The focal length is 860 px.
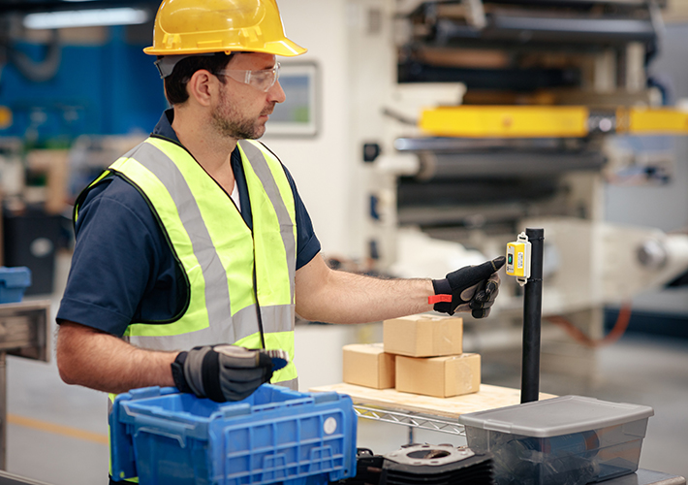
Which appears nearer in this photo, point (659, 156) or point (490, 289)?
point (490, 289)

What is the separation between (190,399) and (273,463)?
0.84 feet

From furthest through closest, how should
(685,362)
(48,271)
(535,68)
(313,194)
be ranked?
(48,271) > (685,362) > (535,68) > (313,194)

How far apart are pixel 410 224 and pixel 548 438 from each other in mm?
3374

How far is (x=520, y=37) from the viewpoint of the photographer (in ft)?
15.9

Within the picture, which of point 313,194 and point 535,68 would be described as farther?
point 535,68

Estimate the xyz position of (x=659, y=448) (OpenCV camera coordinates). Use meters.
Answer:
(1.66, 1.08, 4.53)

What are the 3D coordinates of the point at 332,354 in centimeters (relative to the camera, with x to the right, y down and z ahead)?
(-6, 59, 457)

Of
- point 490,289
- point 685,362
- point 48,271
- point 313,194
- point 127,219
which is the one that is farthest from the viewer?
point 48,271

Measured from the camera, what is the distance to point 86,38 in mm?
13711

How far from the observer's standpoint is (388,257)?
183 inches

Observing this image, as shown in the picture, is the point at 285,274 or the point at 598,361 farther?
the point at 598,361

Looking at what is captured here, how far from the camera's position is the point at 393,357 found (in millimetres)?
2557

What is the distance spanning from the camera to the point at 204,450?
1.38 metres

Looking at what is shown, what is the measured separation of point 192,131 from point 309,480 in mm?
847

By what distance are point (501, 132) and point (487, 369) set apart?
191 centimetres

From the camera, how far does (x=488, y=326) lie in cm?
549

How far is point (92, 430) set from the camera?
4.83m

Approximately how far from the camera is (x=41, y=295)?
8711 millimetres

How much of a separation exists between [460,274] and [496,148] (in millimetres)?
3058

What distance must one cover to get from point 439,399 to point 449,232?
2.79 m

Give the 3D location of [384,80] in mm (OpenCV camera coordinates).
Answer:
(217, -872, 4656)

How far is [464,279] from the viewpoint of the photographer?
6.86 ft
